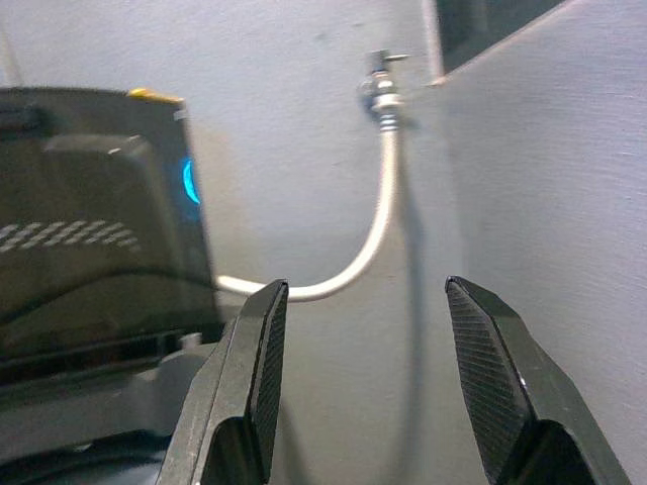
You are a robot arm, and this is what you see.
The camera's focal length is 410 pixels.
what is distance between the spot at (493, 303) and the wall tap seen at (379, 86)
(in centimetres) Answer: Approximately 49.6 cm.
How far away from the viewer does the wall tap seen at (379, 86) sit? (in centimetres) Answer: Its depth is about 53.7 cm.
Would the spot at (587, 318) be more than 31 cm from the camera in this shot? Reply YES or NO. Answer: YES.
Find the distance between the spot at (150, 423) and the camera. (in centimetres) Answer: I'd say 44.5 cm.
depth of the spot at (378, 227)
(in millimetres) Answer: I'd say 504 mm.
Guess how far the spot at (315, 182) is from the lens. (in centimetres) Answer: Approximately 60.8 cm.
